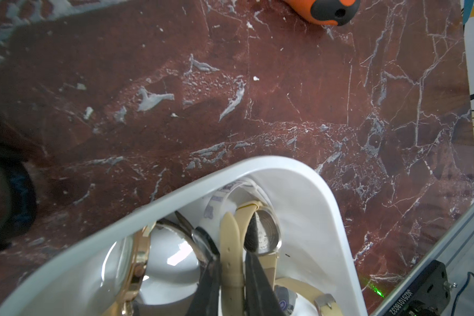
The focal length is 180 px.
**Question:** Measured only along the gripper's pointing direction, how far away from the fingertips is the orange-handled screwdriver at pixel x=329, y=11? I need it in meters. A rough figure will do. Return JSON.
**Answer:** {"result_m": 0.13}

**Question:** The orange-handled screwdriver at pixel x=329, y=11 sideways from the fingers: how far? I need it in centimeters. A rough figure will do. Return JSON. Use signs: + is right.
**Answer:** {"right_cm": 8}

